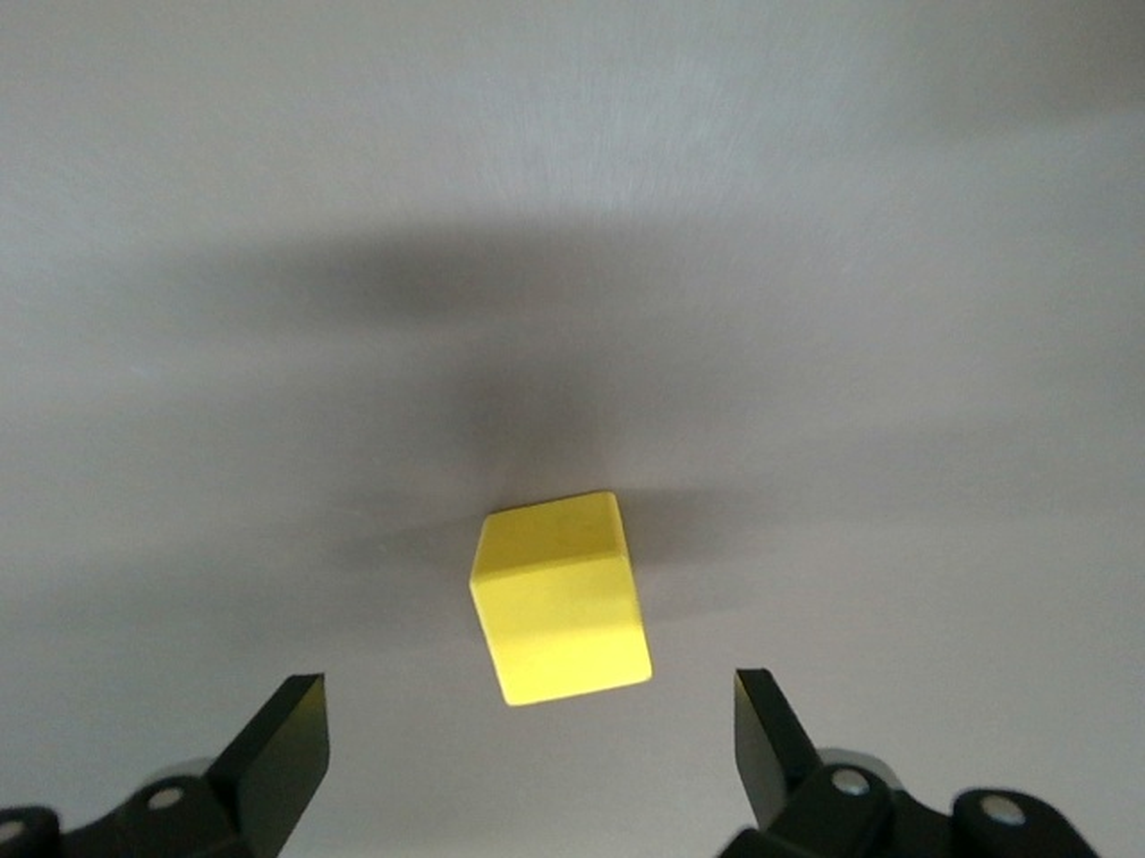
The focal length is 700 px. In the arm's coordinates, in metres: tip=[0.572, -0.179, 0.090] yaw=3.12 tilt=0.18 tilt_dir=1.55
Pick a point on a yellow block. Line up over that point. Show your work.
Yellow block: pixel (559, 599)
Going straight down, the gripper lands at: (539, 573)
Error right in the picture ≈ 0.005 m
Error up in the picture ≈ -0.009 m
Picture right, in the arm's axes = (cos(yaw), sin(yaw)) = (cos(3.12), sin(3.12)) = (-1.000, 0.022)
Picture up, in the arm's axes = (-sin(yaw), cos(yaw)) = (-0.022, -1.000)
Move = error right * picture right + error up * picture up = 0.005 * (-1.000, 0.022) + (-0.009) * (-0.022, -1.000) = (-0.005, 0.009) m
Goal = tip + move = (0.572, -0.179) + (-0.005, 0.009) = (0.567, -0.170) m
Length of the move = sqrt((-0.005)^2 + 0.009^2) = 0.010 m
Lined up already (within 0.02 m)? 0.010 < 0.02, so yes
